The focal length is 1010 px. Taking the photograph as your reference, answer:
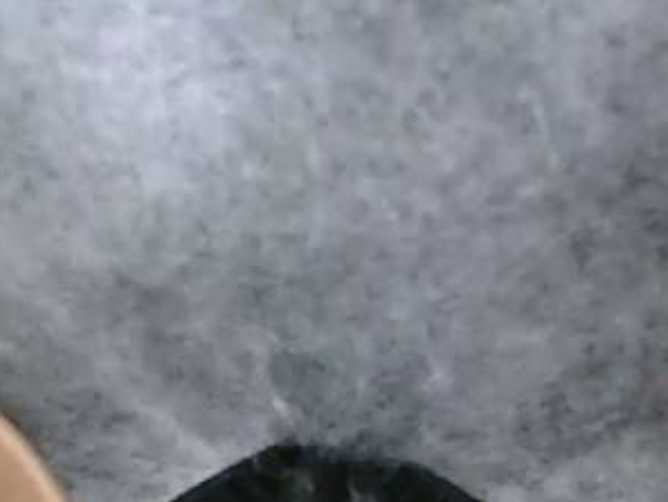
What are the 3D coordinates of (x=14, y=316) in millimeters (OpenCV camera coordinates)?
(-55, 11, 181)

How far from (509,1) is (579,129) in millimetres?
24

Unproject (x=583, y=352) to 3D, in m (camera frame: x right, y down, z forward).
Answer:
(0.045, 0.018, 0.180)

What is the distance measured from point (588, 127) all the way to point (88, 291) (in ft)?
0.290

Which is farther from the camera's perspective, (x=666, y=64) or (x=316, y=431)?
(x=316, y=431)

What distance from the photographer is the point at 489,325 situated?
17.8 cm

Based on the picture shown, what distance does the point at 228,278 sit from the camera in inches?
6.91

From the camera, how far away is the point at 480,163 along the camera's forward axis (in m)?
0.164

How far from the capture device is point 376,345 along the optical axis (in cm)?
18.1

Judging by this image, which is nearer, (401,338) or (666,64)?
(666,64)

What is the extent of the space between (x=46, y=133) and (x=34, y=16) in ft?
0.062

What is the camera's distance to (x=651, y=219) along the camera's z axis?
16.7cm

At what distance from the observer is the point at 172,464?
0.195m

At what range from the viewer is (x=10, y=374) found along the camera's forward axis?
7.35 inches

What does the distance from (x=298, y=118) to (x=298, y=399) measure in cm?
5.5

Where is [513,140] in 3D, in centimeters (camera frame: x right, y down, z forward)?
(2.9, -1.8, 16.2)

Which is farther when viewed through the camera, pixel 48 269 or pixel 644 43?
pixel 48 269

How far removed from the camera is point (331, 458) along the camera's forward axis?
0.193 metres

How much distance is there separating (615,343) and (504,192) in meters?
0.036

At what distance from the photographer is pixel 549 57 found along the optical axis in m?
0.155
